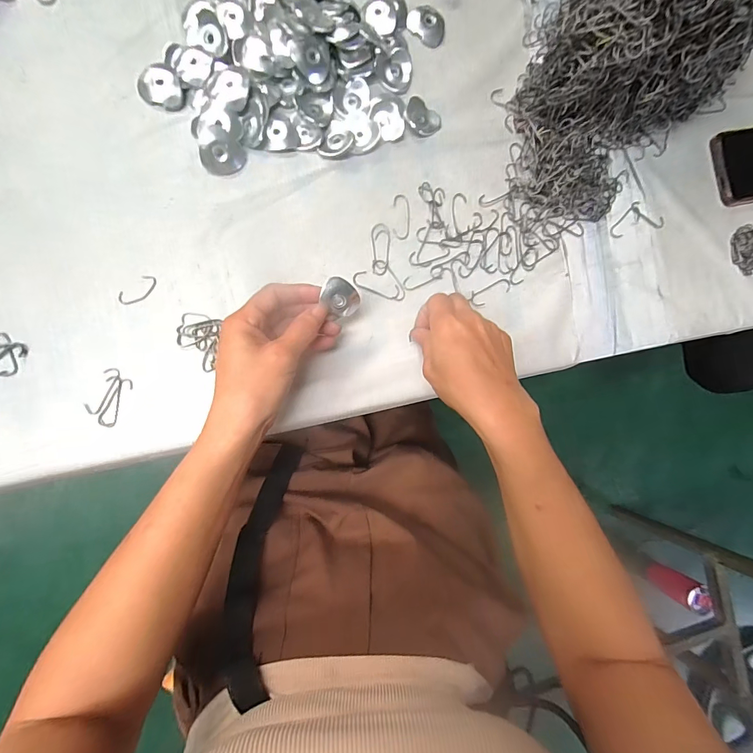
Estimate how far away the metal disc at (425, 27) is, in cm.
37.4
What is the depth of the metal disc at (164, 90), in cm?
32.8
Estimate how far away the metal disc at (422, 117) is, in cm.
36.3
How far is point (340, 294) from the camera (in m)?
0.31
